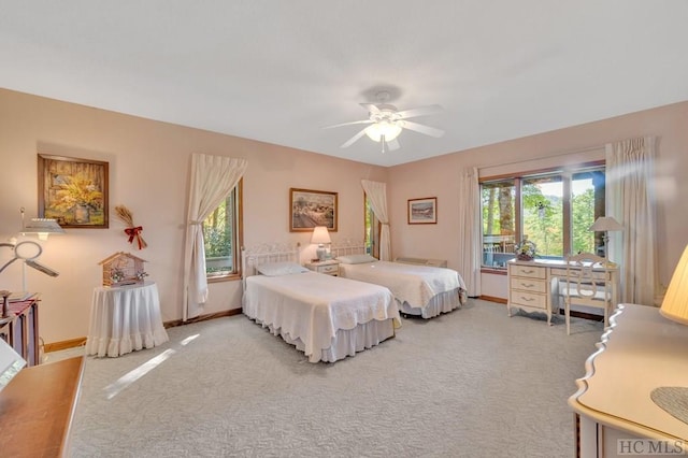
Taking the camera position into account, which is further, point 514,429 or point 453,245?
point 453,245

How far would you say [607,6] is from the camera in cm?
190

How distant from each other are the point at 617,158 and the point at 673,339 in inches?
132

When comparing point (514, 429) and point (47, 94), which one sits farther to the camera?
point (47, 94)

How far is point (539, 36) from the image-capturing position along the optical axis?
218cm

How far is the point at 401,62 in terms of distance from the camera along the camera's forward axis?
2.51m

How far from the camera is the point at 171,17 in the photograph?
6.51 feet

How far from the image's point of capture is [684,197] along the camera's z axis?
11.3 feet

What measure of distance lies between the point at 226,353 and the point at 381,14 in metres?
3.36

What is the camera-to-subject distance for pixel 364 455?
5.74 ft

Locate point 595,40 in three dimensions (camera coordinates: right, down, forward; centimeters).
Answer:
(192, -145, 224)

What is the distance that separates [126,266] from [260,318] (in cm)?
166

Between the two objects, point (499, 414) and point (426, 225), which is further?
point (426, 225)

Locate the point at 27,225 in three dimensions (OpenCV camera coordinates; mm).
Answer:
(-3012, -36, 2779)

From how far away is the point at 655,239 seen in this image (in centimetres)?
355

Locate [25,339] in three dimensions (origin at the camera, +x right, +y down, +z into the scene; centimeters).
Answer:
(-240, 83, 220)

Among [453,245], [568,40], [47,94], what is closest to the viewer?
[568,40]

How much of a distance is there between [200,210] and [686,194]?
6080mm

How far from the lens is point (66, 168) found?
128 inches

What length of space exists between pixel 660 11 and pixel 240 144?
4533 mm

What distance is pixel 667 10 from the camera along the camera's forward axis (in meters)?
1.93

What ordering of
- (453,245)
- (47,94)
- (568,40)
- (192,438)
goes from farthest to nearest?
(453,245)
(47,94)
(568,40)
(192,438)

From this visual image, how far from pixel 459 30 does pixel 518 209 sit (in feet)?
11.9
